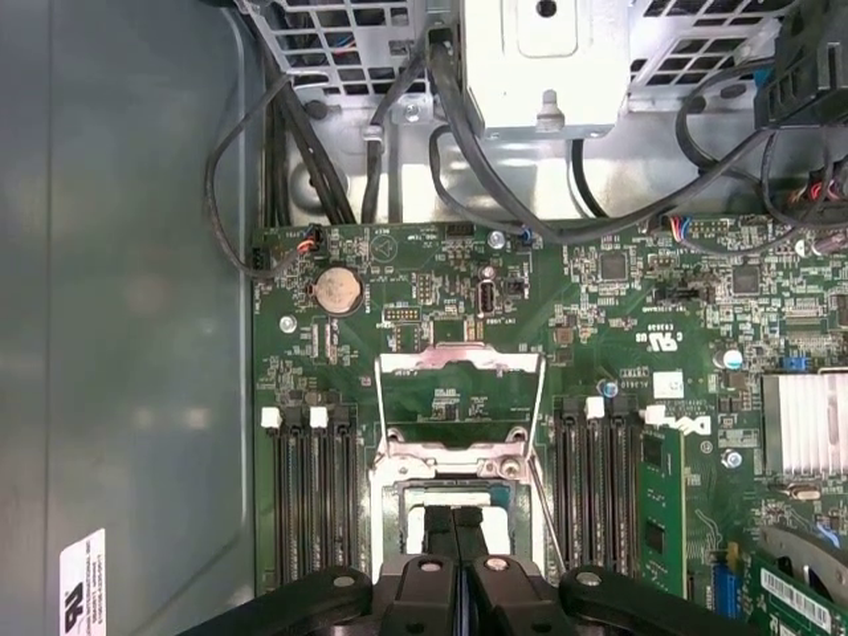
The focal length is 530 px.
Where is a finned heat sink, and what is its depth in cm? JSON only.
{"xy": [802, 424], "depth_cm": 21.7}
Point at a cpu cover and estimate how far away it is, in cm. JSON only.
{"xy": [460, 359], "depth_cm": 23.0}
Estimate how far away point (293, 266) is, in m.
0.239
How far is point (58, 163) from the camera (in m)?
0.119
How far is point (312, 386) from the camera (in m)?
0.236
